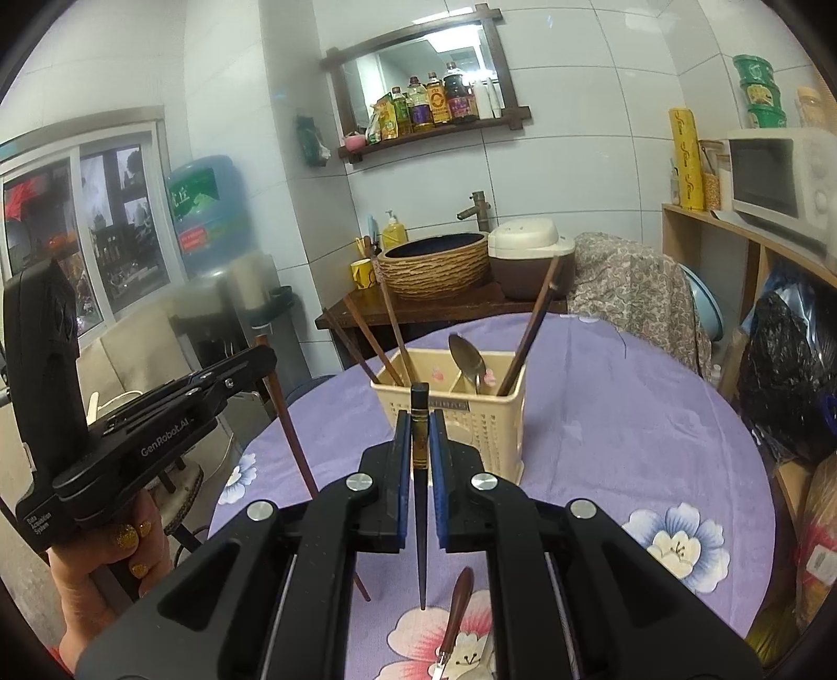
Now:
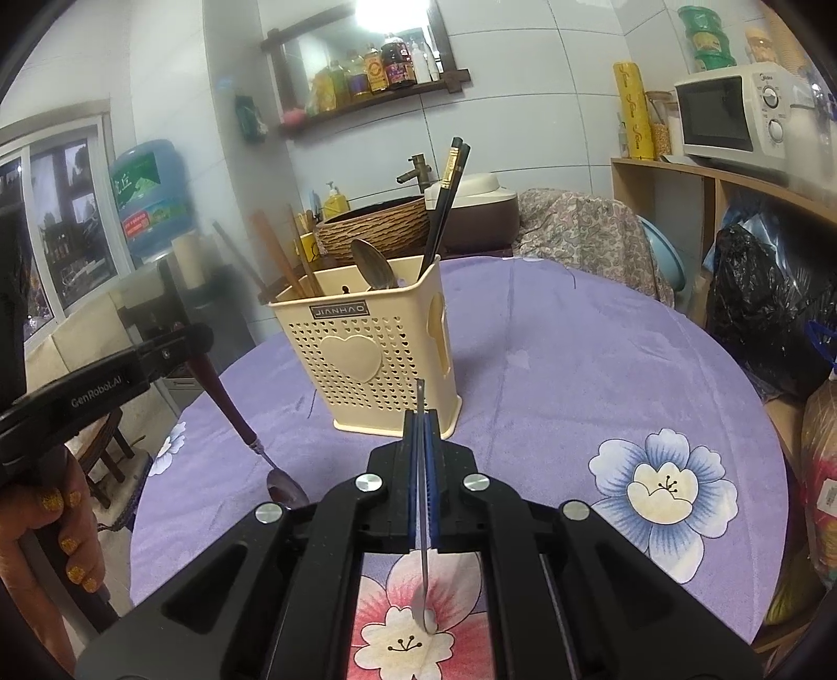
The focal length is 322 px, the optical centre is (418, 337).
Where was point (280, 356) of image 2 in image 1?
[349, 398]
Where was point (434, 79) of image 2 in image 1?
[496, 115]
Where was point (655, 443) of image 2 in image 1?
[673, 514]
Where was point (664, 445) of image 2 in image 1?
[680, 516]
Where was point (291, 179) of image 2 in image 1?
[349, 202]
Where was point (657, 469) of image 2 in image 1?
[671, 536]
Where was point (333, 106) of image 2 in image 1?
[395, 134]
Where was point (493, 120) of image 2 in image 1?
[552, 160]
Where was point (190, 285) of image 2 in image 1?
[249, 306]
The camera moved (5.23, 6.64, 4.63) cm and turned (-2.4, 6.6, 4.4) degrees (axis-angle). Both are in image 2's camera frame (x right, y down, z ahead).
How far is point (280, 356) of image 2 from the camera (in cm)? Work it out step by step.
Same point in image 1: (349, 398)
Lens distortion: too large to triangulate
Estimated depth: about 50.5 cm
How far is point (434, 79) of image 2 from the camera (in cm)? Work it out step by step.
Same point in image 1: (496, 115)
Lens distortion: too large to triangulate
Estimated depth: about 85.8 cm
